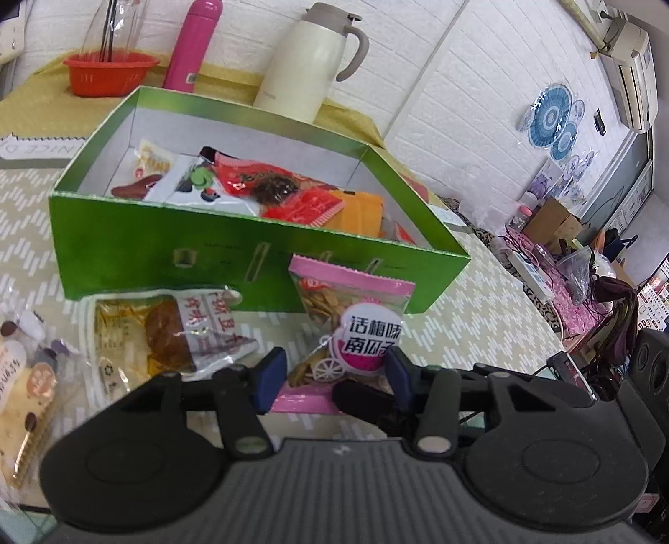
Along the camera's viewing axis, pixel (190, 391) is 84 mm out.
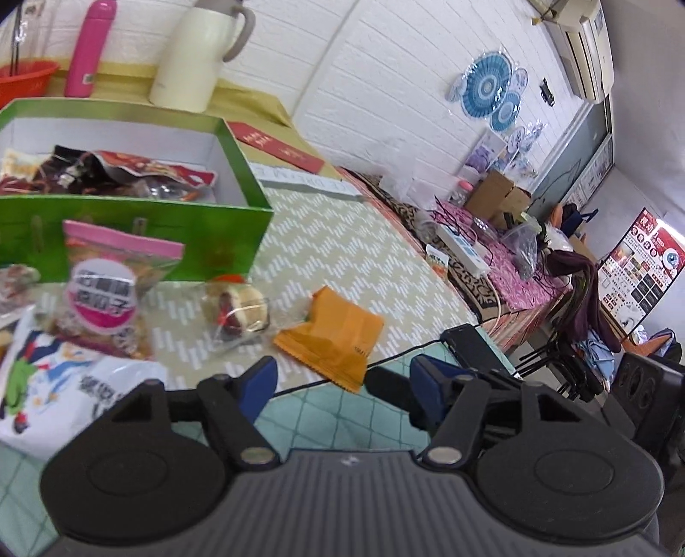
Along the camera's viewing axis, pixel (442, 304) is 401 mm out.
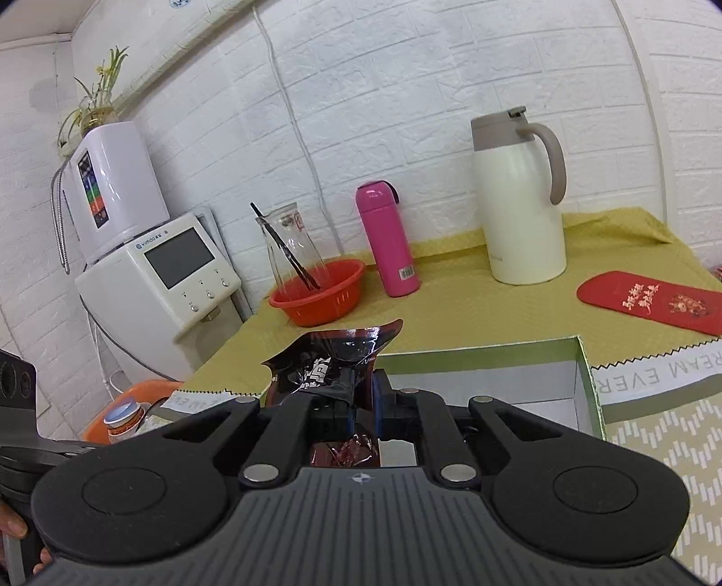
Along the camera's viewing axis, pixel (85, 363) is 770 mm out.
